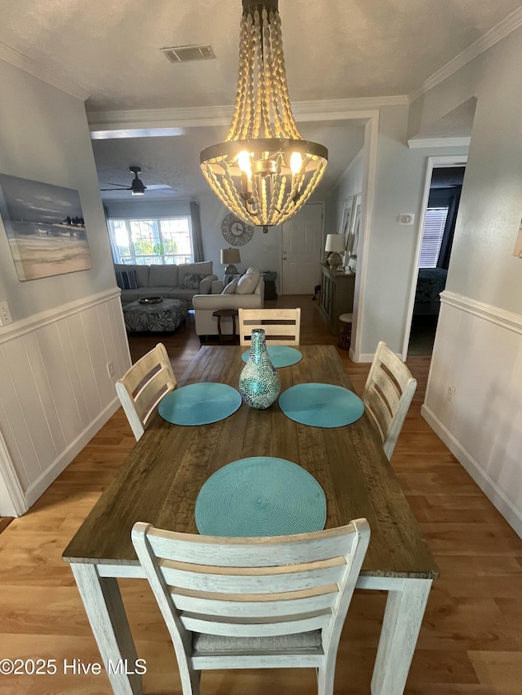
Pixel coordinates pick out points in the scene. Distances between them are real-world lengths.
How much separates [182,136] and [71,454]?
3250 millimetres

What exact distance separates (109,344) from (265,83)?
88.1 inches

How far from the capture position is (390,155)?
2864 millimetres

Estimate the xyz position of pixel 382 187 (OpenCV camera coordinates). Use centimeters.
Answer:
(114, -150, 295)

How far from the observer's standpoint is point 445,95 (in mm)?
2149

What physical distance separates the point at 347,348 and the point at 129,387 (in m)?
3.07

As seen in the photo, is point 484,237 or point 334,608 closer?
point 334,608

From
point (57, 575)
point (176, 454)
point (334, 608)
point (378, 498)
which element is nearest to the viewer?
point (334, 608)

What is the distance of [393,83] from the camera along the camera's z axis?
2.34 m

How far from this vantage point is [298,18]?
5.12ft

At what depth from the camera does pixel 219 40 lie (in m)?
1.71

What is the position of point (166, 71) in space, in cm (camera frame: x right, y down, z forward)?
(-61, -178, 203)

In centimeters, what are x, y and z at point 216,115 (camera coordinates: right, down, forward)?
(-37, -195, 265)

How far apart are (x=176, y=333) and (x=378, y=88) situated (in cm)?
376

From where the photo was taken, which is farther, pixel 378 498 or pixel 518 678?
pixel 518 678

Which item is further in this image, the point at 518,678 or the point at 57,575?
the point at 57,575

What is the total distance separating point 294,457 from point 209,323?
133 inches

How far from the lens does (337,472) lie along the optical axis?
38.0 inches

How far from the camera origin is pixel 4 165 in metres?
1.65

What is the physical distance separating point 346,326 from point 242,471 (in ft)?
10.3

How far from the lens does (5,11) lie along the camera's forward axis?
1437mm

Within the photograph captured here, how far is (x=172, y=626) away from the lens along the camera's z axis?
71 centimetres

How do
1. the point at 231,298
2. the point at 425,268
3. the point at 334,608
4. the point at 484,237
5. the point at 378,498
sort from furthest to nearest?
the point at 425,268 → the point at 231,298 → the point at 484,237 → the point at 378,498 → the point at 334,608
